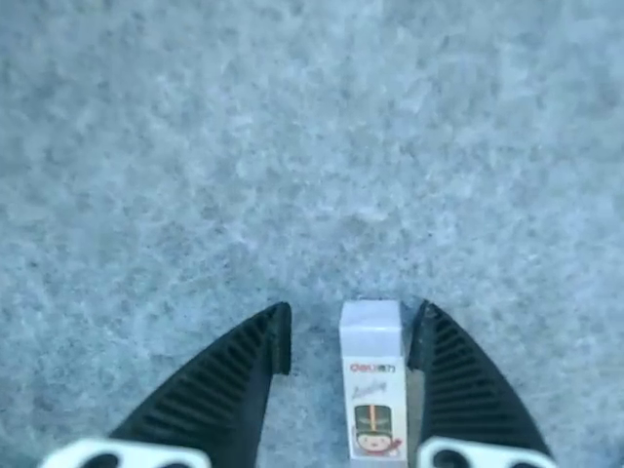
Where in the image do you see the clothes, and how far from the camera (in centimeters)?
Clothes not visible.
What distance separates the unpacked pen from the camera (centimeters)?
No unpacked pen in this image.
